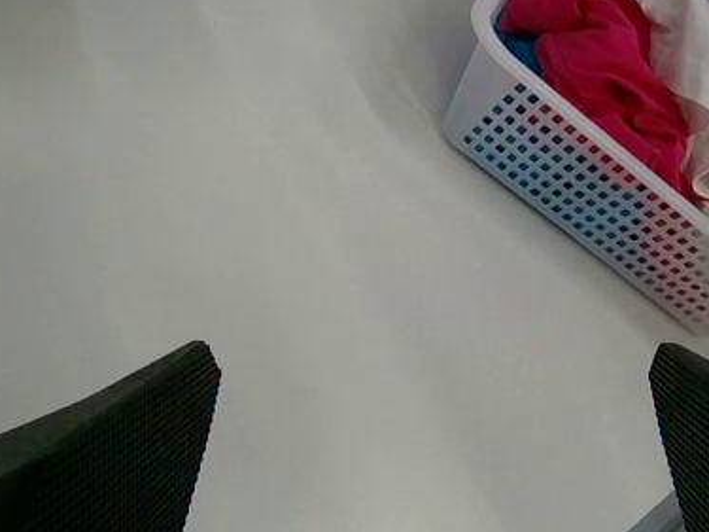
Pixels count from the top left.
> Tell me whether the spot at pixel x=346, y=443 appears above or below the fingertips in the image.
Below.
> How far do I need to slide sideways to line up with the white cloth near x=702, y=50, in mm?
171 millimetres to the right.
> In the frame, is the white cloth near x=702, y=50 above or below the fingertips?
Above.
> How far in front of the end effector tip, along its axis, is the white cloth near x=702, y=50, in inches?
13.6 inches.
